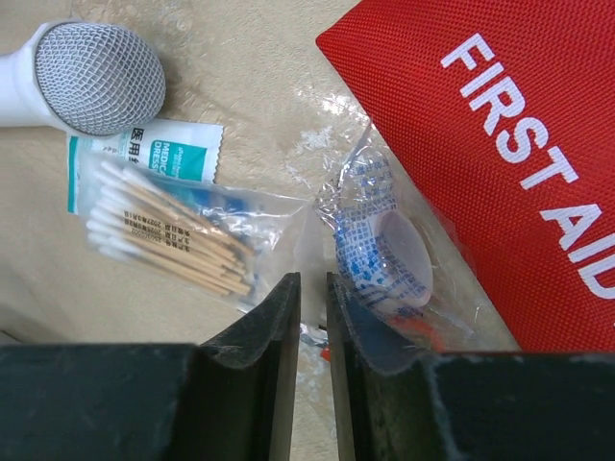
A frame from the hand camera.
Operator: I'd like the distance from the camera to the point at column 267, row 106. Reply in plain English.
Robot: The camera is separated from the point at column 267, row 106 by 16.1 cm.
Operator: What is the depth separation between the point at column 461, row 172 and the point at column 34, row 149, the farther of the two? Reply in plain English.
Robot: Compared with the point at column 461, row 172, the point at column 34, row 149 is farther from the lens by 11.1 cm.
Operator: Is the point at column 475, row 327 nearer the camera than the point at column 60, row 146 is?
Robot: yes
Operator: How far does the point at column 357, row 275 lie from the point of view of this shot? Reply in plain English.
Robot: Judging by eye, the point at column 357, row 275 is 11.9 cm from the camera.
